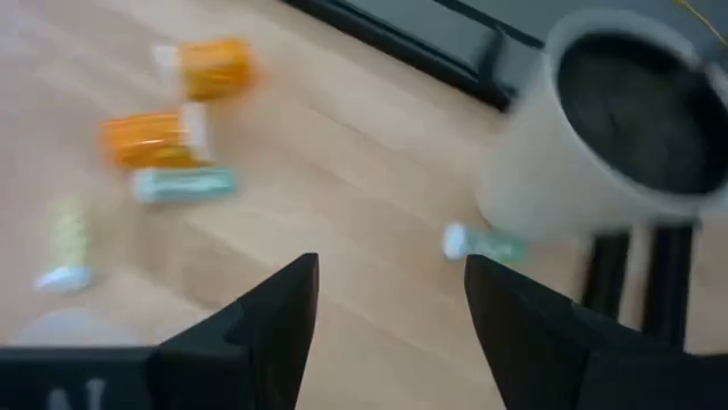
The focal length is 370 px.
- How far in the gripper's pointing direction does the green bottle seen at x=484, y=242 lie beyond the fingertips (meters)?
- approx. 0.178 m
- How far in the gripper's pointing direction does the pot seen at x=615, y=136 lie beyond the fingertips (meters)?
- approx. 0.108 m
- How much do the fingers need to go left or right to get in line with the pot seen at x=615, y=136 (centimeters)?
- 13.0 cm right
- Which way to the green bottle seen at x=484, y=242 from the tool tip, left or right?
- right
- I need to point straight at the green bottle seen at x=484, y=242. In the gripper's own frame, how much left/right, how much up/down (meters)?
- 0.089 m right; 0.080 m down
